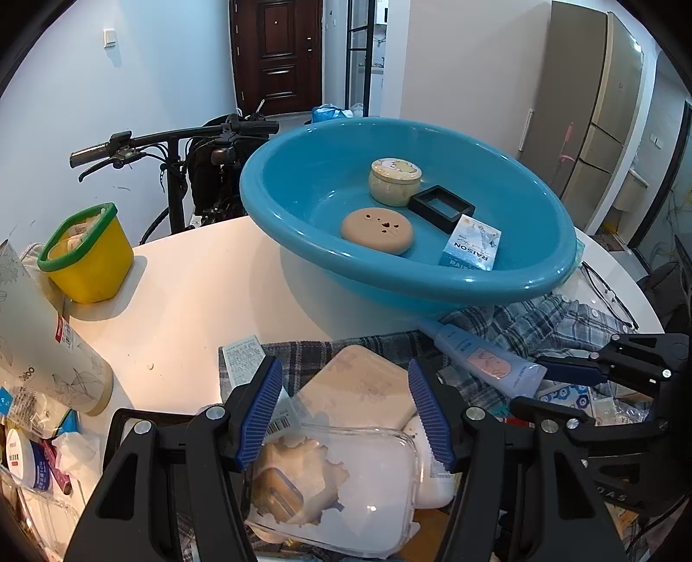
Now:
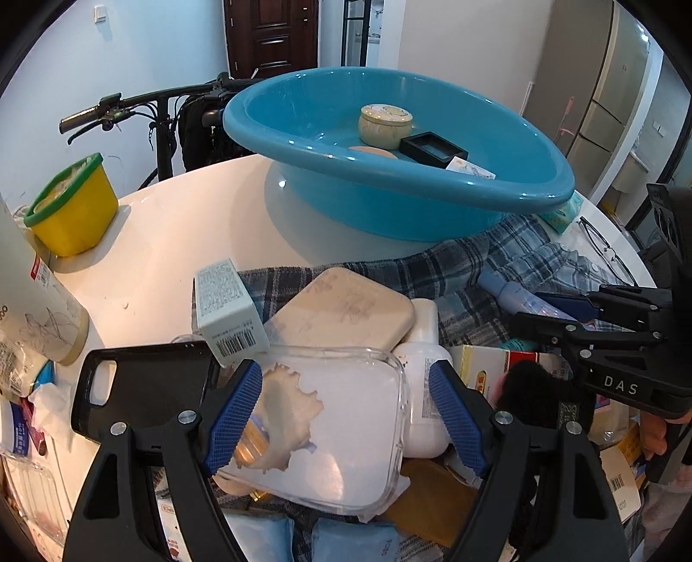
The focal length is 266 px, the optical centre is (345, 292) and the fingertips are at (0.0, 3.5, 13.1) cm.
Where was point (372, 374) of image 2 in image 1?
[388, 448]
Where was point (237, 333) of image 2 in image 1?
[275, 419]
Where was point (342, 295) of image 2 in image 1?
[362, 376]
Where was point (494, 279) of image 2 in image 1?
[497, 350]
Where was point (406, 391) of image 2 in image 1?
[416, 459]
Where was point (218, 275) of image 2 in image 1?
[248, 357]
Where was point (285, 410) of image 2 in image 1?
[315, 477]
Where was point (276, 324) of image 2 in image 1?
[302, 400]
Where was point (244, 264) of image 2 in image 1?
[266, 335]
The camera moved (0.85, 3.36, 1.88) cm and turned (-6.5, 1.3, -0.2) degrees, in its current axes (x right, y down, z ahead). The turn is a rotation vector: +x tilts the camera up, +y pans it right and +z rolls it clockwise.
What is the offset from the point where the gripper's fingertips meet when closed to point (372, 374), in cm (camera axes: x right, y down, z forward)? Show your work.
Match in image 1: (388, 448)
Lens distortion: too large to triangulate
Estimated depth ≈ 11.8 cm
Right of the camera ≈ 1.2 cm
Down from the camera ≈ 3.8 cm
Offset = (right, down, depth) - fingertips = (1.2, 3.8, 11.8) - (0.0, 3.5, 13.1) = (1.2, 0.3, -1.3) cm
Between the fingers? yes
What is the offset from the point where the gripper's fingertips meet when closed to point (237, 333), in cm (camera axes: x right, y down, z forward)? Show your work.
Match in image 1: (275, 419)
Lens distortion: too large to triangulate
Estimated depth ≈ 11.3 cm
Right of the camera ≈ -4.9 cm
Down from the camera ≈ 1.9 cm
Offset = (right, down, depth) - fingertips = (-4.9, 1.9, 11.3) - (0.0, 3.5, 13.1) = (-4.9, -1.6, -1.8) cm
Between the fingers? no
